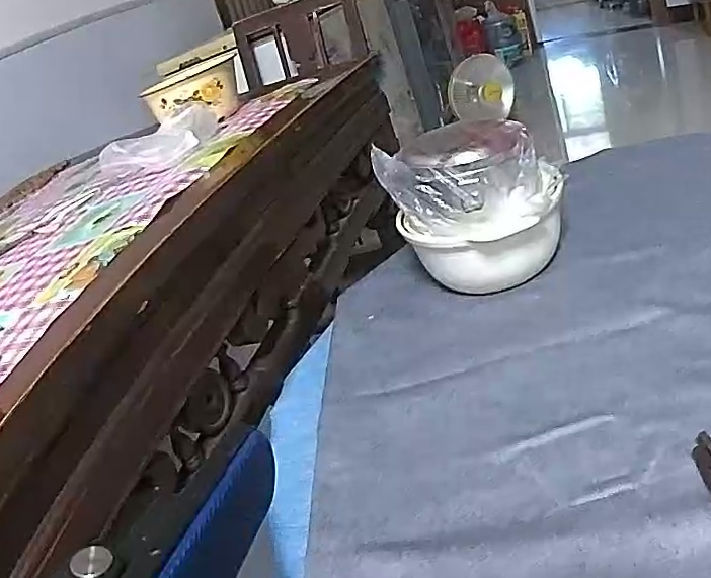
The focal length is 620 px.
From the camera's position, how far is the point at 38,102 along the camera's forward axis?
1.540 metres

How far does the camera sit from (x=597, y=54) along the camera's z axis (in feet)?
12.285

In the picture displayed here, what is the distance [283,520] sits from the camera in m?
0.470

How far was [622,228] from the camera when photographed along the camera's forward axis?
652mm

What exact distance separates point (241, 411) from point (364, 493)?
17.0 centimetres

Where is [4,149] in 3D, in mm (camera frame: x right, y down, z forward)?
(-944, -341, 1420)

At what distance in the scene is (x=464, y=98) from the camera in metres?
2.613

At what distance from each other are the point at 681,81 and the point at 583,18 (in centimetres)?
189.0

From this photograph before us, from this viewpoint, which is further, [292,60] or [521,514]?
[292,60]

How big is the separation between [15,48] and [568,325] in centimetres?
163.4

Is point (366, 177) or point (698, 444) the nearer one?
point (698, 444)

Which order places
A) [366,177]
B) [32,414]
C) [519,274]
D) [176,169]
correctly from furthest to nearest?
[366,177], [176,169], [519,274], [32,414]

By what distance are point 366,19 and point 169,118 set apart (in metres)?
1.643

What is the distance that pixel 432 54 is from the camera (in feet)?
10.275

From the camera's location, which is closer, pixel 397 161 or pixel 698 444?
pixel 698 444

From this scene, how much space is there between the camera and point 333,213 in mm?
858

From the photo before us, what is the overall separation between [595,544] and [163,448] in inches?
13.47

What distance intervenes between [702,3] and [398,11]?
2.514 meters

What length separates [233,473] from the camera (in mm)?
100

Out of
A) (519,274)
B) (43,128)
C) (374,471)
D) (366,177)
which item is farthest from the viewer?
(43,128)

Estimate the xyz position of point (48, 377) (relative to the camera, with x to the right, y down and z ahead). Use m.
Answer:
(-0.208, 0.058, 0.377)

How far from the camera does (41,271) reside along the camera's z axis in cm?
57.7

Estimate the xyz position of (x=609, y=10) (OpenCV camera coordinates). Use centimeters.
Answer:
(197.3, -228.4, 437.4)
